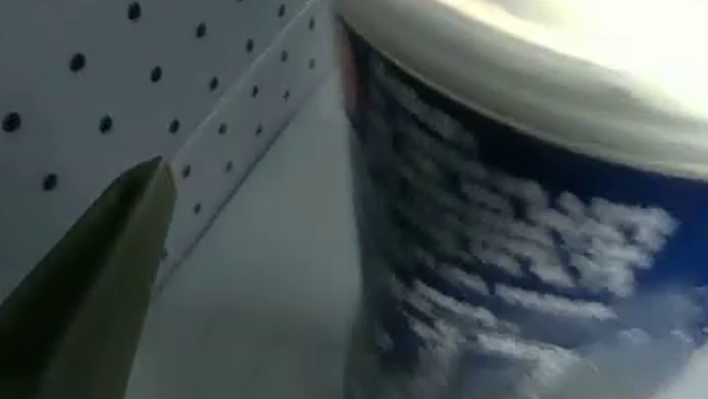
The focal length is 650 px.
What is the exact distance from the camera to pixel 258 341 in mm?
240

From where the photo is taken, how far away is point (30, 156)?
0.176m

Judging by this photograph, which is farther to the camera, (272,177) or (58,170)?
(272,177)

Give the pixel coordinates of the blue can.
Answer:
(537,299)

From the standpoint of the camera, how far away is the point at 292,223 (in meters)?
0.275

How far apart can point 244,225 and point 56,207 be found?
9.4 cm

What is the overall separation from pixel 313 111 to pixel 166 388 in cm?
15.0

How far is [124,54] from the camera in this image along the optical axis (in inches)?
7.75

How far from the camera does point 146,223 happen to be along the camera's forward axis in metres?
0.111

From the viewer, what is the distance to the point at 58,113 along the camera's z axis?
0.180 m

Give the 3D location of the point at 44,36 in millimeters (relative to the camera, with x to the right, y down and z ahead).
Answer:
(-79, -41, 167)

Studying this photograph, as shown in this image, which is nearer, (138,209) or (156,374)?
(138,209)

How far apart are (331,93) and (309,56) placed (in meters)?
0.023

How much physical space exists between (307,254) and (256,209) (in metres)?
0.033

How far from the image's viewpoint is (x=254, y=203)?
28.2 centimetres

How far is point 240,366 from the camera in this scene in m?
0.234

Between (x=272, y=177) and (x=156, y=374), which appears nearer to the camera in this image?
(x=156, y=374)

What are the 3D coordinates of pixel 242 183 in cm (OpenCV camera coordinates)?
(-4.9, -0.7, 28.9)
